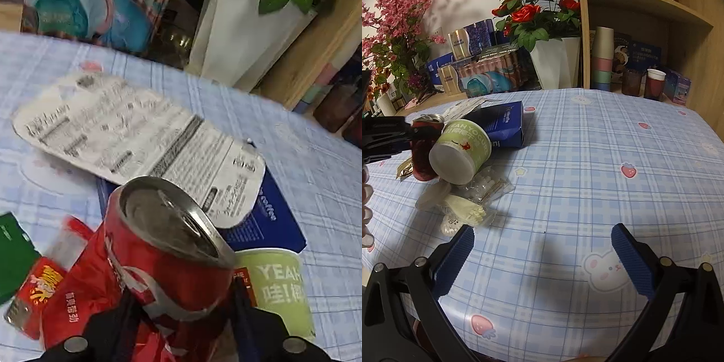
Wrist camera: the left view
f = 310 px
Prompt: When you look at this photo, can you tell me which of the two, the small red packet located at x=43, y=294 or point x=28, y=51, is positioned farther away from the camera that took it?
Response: Point x=28, y=51.

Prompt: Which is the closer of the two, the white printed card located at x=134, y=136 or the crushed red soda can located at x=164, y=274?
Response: The crushed red soda can.

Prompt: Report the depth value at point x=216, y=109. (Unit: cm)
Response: 40 centimeters.

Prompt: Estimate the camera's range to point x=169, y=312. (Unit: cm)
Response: 9 centimeters.

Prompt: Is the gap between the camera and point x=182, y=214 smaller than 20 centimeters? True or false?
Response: True.

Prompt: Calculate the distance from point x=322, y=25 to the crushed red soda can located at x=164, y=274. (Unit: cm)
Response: 48 centimeters.

